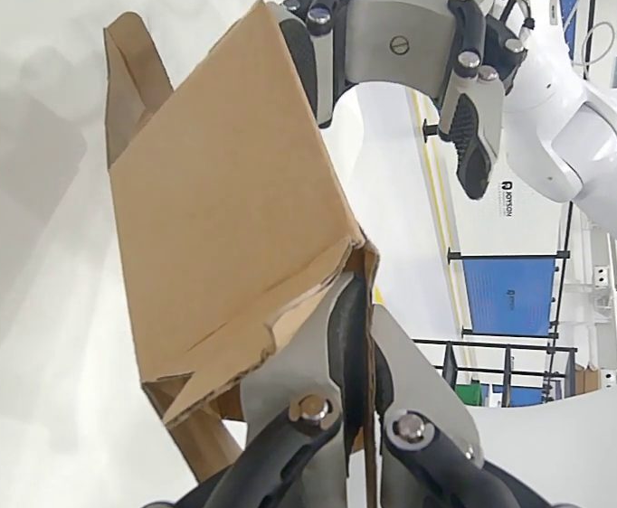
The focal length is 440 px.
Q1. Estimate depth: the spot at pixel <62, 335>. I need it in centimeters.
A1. 24.9 cm

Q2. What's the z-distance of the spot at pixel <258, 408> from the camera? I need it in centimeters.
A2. 9.2 cm

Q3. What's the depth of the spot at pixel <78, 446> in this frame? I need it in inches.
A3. 9.9 in

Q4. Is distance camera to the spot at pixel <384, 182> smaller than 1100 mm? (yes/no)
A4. No

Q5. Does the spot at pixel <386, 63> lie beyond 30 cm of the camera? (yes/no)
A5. No

